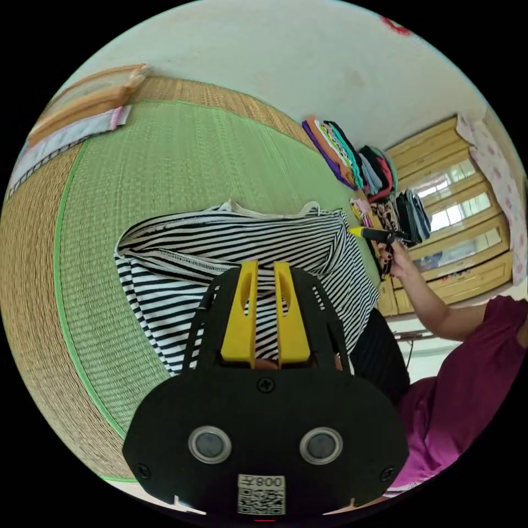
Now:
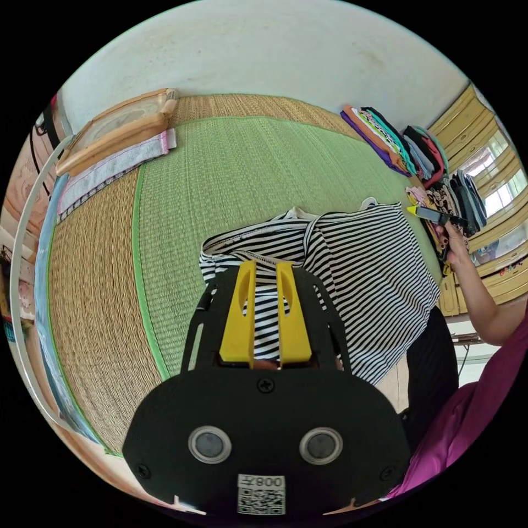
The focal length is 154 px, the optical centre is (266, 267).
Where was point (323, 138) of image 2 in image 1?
[277, 141]
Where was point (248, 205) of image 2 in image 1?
[181, 193]
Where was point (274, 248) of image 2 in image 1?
[201, 241]
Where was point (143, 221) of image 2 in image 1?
[70, 202]
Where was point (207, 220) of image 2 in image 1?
[133, 205]
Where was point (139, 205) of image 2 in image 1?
[70, 183]
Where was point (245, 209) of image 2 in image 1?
[176, 196]
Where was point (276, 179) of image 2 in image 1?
[217, 170]
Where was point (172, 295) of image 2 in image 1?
[86, 290]
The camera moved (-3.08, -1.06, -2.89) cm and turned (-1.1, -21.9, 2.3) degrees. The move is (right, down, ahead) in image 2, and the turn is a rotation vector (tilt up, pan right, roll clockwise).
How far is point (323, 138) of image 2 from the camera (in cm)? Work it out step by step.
Match in image 1: (277, 141)
Lens distortion: too large to triangulate
Estimated depth: about 56.0 cm
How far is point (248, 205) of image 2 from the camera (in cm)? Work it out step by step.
Match in image 1: (181, 193)
Lens distortion: too large to triangulate
Estimated depth: about 35.8 cm
